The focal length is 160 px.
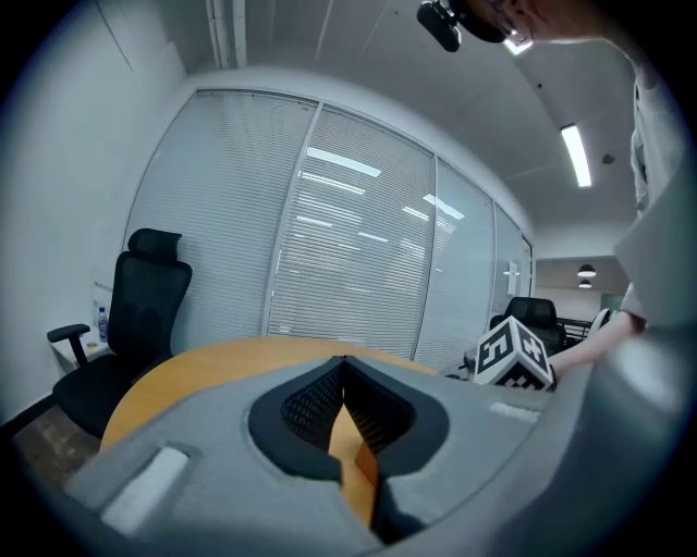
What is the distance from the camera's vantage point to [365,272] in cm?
106.9

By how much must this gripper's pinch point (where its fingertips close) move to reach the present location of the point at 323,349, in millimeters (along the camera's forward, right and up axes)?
(631, -112, -300)

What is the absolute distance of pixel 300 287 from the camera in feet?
3.116

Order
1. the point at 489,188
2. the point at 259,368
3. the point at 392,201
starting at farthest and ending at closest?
the point at 489,188, the point at 392,201, the point at 259,368

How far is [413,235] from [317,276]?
0.782 m

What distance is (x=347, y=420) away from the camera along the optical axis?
0.315m

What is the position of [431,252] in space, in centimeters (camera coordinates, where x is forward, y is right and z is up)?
(123.6, 69.7, 18.8)

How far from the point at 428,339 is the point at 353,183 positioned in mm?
1354

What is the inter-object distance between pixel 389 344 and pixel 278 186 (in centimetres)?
131.2

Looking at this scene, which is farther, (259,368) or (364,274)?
(364,274)

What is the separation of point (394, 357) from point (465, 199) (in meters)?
1.697

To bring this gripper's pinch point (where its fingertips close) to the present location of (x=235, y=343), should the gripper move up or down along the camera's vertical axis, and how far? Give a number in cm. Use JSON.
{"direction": "down", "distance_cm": 23.0}

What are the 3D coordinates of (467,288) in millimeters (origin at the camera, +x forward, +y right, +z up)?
(1396, 1197, -126)

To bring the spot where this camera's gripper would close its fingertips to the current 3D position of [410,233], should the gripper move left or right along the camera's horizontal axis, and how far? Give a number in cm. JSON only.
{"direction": "right", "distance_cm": 47.7}

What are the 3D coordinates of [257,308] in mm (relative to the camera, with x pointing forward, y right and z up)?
(889, -518, -191)

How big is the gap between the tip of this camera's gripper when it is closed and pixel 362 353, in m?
0.734

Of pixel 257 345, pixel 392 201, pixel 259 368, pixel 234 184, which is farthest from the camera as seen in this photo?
pixel 392 201

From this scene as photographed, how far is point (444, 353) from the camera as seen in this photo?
1319mm

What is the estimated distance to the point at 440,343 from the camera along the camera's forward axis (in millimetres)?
1292

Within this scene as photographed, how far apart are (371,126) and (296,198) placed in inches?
36.87

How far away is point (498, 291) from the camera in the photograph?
5.293 feet

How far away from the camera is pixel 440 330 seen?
4.211 feet

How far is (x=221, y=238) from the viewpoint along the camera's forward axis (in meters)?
0.816

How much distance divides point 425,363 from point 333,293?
103.4 centimetres

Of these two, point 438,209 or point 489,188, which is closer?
point 438,209

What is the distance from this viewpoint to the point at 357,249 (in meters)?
1.051
